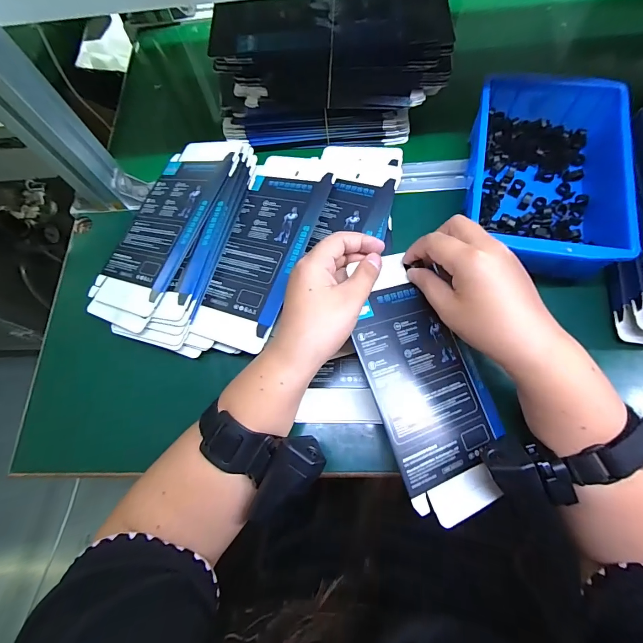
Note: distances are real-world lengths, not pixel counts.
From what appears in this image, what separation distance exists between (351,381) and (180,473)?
161mm

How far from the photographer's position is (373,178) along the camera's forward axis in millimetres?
377

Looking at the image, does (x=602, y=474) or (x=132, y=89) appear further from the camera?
(x=132, y=89)

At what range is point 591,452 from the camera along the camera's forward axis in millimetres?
236

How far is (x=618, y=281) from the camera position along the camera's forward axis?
326 mm

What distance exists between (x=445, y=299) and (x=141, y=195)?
0.390 metres

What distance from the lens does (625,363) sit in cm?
32.0

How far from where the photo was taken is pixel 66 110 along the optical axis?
337 mm

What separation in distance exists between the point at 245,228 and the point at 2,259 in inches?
38.82

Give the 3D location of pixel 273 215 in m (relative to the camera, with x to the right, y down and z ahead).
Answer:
(-0.051, -0.113, 0.367)

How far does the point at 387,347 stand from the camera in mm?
290

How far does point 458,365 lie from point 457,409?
3.8 centimetres

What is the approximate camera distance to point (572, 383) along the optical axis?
9.11 inches

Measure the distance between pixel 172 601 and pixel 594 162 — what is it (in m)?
0.534

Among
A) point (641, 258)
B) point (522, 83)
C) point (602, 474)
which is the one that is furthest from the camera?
point (522, 83)

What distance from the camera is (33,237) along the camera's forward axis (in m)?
0.812

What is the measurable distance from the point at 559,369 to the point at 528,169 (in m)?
0.260

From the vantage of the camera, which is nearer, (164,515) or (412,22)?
(164,515)

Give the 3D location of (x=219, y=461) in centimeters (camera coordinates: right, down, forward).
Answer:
(-7.6, 10.4, 25.6)

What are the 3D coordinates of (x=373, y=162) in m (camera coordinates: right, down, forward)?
(0.059, -0.179, 0.389)

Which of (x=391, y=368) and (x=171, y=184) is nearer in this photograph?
(x=391, y=368)

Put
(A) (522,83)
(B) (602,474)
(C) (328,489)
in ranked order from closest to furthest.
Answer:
(B) (602,474) < (A) (522,83) < (C) (328,489)

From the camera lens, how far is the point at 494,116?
38.2 cm
